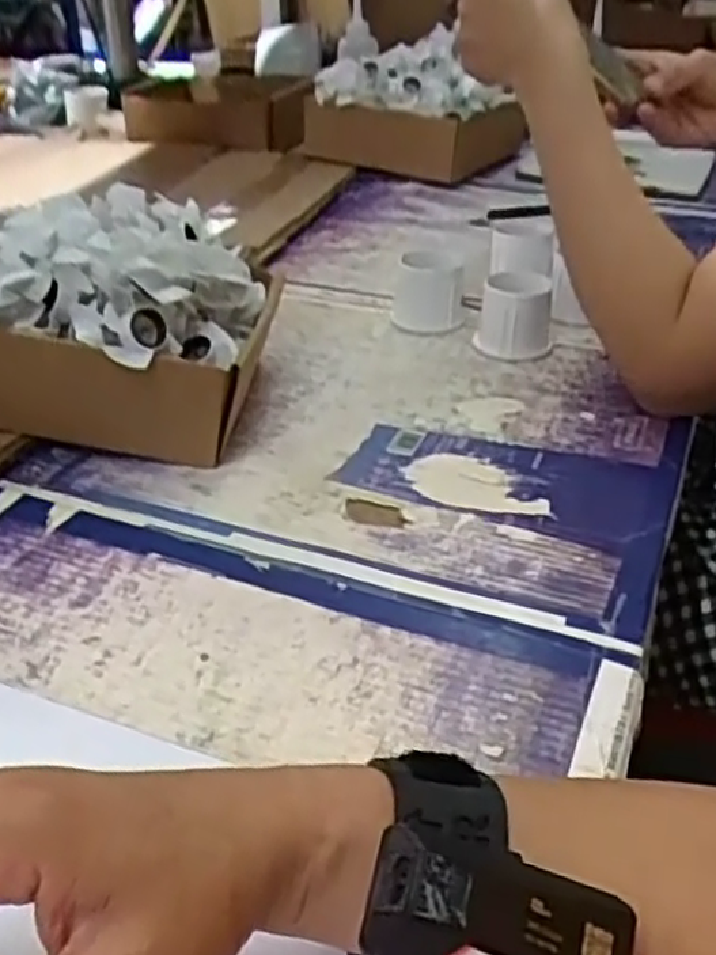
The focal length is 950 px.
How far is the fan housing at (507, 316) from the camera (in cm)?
71.0
